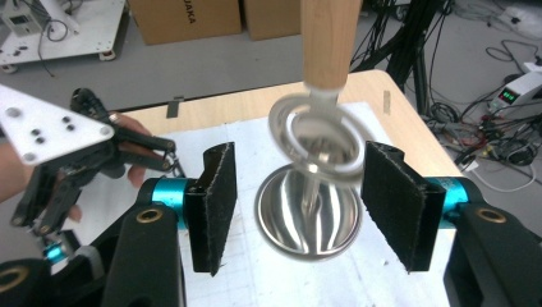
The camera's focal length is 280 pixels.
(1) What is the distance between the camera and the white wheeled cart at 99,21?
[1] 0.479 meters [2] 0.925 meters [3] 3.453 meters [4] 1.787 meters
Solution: 4
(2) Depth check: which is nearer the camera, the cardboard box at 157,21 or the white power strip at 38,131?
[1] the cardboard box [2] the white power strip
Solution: 2
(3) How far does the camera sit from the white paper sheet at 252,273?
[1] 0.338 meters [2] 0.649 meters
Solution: 1
